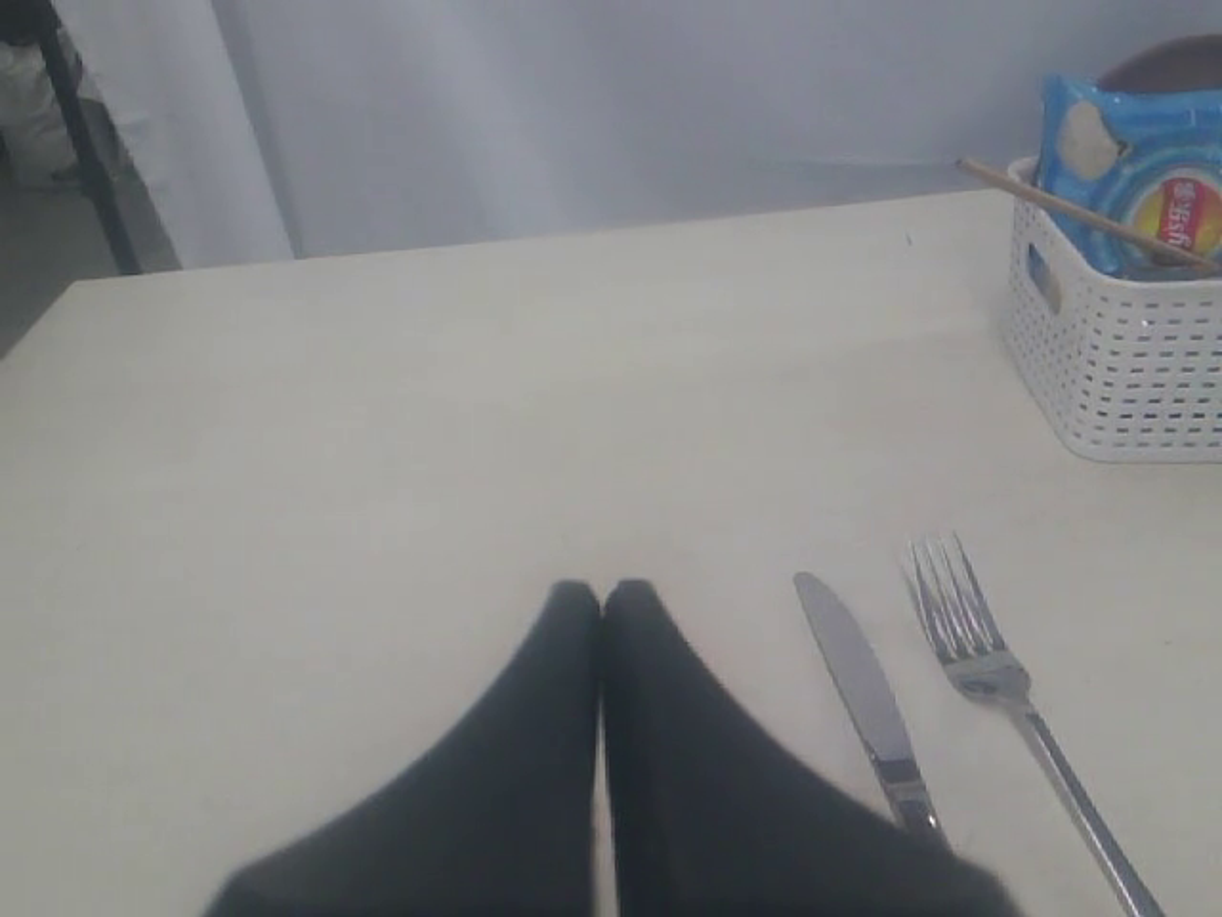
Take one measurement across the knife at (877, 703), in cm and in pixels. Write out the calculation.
Real span ≈ 1.7 cm
Edges: (850, 716), (893, 696)
Apparent span = √((893 - 850)² + (716 - 696)²) = 47 px
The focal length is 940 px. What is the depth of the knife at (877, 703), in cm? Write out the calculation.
Distance from the camera = focal length · real span / apparent span = 940 · 1.7 / 47 = 34.0 cm
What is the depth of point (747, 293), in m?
0.580
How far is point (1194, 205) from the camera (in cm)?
39.9
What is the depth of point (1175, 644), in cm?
33.3
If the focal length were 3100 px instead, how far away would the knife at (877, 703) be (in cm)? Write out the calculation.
Distance from the camera = focal length · real span / apparent span = 3100 · 1.7 / 47 = 112.1 cm
